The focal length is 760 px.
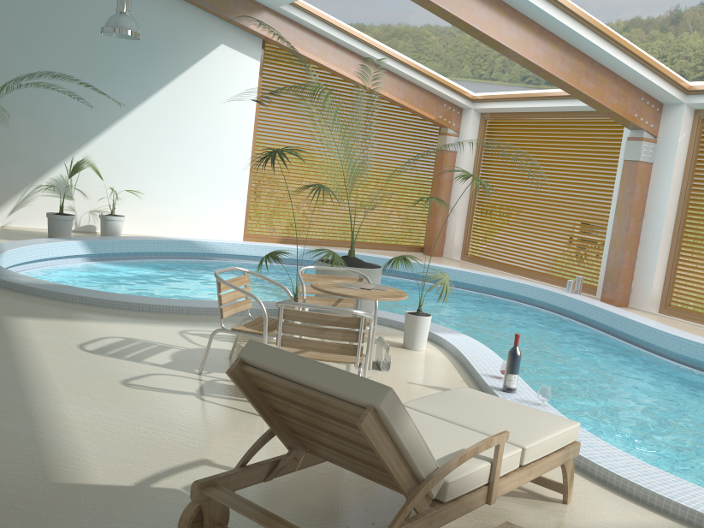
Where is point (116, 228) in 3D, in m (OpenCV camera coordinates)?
(-3.82, -0.57, 12.38)

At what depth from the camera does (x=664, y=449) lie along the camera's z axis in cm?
571

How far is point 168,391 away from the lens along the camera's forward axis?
490 centimetres

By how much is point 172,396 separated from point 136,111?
29.7 ft

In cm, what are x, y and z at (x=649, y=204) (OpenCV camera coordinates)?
(444, -88, 1127)

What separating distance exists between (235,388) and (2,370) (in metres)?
1.50

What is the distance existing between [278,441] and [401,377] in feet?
6.10

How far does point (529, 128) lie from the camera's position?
14365mm

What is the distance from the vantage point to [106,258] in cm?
1169

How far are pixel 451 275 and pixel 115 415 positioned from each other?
944 cm

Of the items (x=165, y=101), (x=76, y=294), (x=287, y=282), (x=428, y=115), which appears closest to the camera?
(x=76, y=294)

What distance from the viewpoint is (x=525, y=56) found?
32.3ft

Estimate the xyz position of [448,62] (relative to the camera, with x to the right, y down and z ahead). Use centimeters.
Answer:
(259, -537, 2040)

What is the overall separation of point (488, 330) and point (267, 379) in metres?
7.23

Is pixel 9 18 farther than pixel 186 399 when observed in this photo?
Yes

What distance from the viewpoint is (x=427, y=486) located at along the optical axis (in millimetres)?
2684

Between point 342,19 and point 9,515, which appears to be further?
point 342,19

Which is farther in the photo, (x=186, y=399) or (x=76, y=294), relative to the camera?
(x=76, y=294)

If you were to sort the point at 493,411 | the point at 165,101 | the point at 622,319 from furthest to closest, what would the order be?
the point at 165,101, the point at 622,319, the point at 493,411

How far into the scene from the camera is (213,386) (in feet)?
16.8

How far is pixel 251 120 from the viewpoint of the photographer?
45.2 ft

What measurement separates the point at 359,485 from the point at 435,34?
18274 millimetres

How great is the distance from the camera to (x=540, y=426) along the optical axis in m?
3.62
